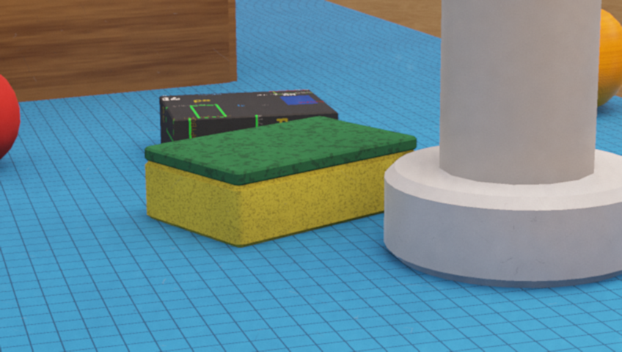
Could you check which is nearer to the camera, the spot at pixel column 52, row 350 or the sponge at column 272, row 179? Format: JSON
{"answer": "spot at pixel column 52, row 350"}
Looking at this photo, is the spot at pixel column 207, row 325 farther from the camera than the spot at pixel column 601, row 144? Format: JSON
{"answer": false}
how far between the spot at pixel column 364, row 294 and the sponge at column 272, row 179
Give it in m. Format: JSON
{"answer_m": 0.084}
distance from camera to the spot at pixel column 364, row 294 in m? Format: JSON
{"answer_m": 0.501}
Give me the range from the camera to the spot at pixel column 83, row 70. Give it in m. Format: JSON
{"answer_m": 0.907}
how far away is the spot at pixel column 601, row 144 from the spot at pixel column 100, row 298
Give it in m. Format: JSON
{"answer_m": 0.350}
Let me know the depth of the spot at pixel column 100, row 298. Give it in m. Format: JSON
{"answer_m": 0.499}
